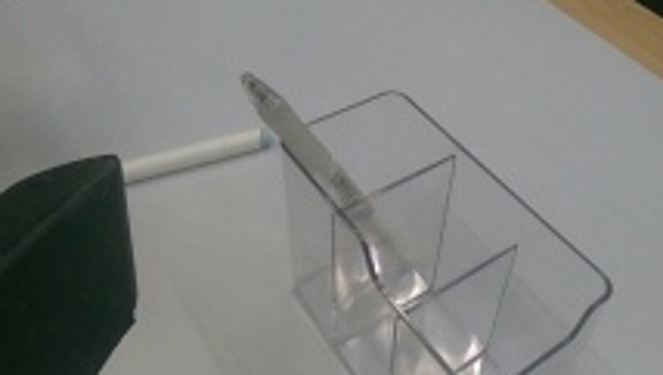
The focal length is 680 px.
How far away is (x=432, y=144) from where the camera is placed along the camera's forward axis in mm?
282

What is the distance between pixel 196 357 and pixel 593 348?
7.37 inches

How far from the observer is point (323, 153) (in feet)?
0.902

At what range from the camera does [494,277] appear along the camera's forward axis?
26.5cm

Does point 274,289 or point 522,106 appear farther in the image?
point 522,106

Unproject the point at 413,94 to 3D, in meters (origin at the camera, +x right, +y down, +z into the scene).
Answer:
(0.057, -0.064, 0.453)

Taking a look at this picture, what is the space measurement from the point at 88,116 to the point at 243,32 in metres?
0.129

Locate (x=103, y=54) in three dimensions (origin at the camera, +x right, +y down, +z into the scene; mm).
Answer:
(-158, -94, 478)

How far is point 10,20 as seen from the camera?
0.504m

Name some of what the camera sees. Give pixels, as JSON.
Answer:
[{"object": "glossy translucent pen", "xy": [329, 172]}]

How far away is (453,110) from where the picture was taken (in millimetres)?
442

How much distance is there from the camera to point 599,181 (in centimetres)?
39.8

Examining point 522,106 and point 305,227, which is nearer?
point 305,227

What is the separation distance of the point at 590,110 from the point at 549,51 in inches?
2.73

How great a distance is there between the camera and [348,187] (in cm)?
29.4

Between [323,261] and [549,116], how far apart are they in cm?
23.3

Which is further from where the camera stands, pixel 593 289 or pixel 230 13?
pixel 230 13

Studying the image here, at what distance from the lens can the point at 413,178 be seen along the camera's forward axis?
0.267 metres
